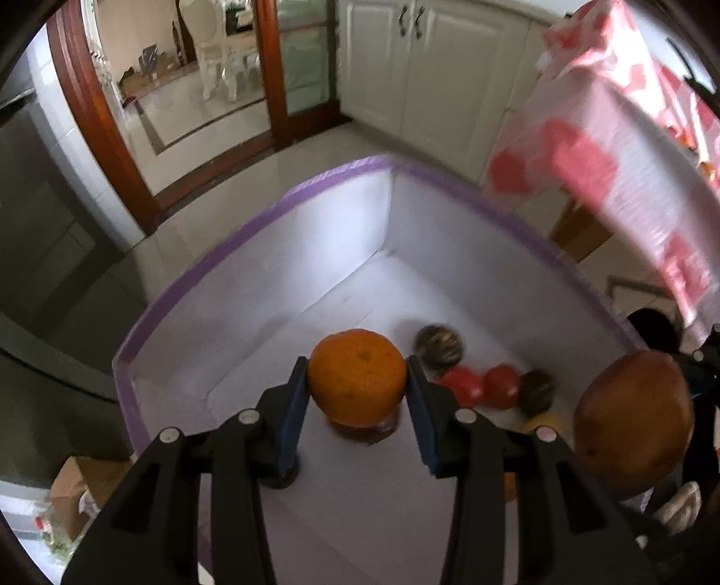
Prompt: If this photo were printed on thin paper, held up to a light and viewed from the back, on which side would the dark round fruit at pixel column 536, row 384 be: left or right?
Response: left

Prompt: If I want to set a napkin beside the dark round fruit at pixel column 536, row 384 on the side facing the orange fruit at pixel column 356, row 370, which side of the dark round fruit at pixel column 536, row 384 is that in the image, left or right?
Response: left

